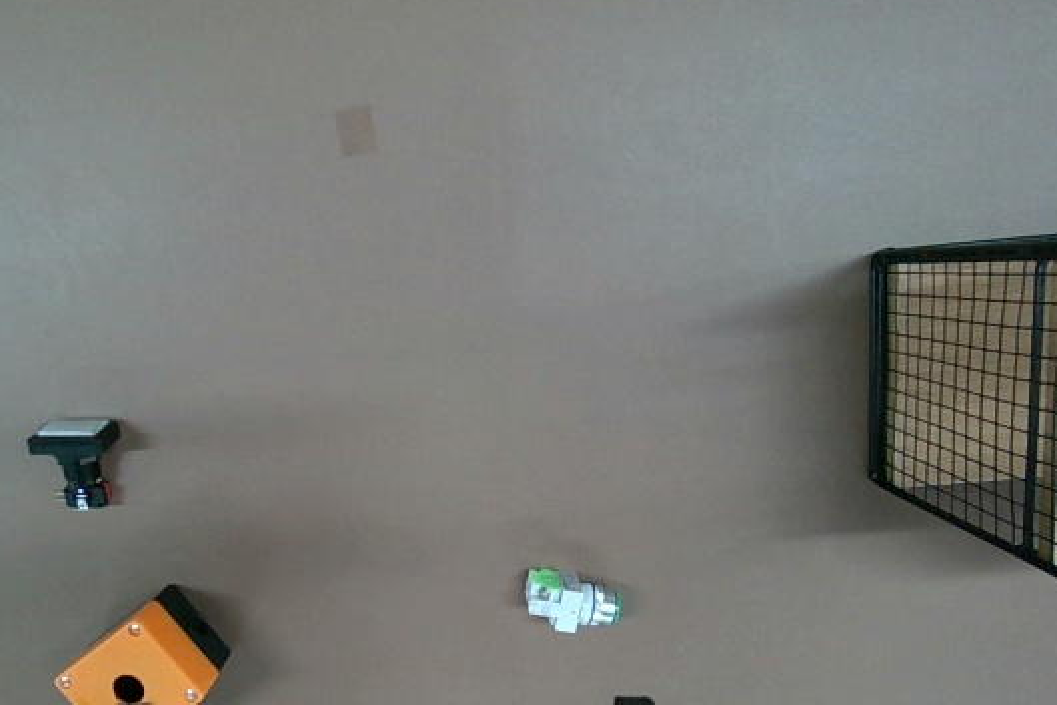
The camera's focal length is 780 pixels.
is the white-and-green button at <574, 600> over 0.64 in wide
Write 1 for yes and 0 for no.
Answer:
1
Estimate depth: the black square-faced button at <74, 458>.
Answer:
The estimated depth of the black square-faced button at <74, 458> from the camera is 20.5 in.
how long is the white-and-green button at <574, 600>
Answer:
Along its longest axis, the white-and-green button at <574, 600> measures 2.8 in.
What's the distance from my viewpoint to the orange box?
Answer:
From the look of it, the orange box is 20.2 in from the camera.
